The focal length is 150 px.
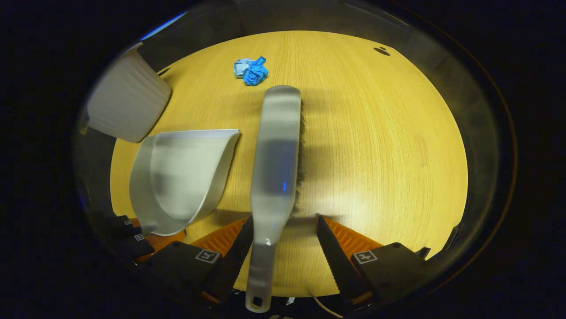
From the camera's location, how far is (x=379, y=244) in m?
0.072

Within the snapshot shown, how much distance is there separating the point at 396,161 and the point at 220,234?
225 millimetres

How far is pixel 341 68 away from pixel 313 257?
332mm

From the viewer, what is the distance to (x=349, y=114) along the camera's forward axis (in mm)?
165

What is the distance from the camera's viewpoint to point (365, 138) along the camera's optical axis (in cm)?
15.7

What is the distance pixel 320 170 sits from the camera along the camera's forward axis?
0.508 feet

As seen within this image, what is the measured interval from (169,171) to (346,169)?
253 millimetres

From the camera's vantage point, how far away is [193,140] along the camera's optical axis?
0.573 feet

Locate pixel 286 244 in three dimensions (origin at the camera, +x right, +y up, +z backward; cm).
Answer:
(0.3, -10.8, -14.1)

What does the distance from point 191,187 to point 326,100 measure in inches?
9.04

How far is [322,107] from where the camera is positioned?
16.9cm

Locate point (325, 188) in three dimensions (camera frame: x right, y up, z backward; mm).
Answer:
(46, -32, -150)

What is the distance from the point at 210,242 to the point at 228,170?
0.101 meters

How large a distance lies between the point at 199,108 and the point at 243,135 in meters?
0.111

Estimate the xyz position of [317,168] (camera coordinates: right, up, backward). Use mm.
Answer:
(37, -7, -156)

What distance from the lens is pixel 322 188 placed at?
0.494 feet

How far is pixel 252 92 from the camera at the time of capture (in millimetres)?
182

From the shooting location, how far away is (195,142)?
173 mm
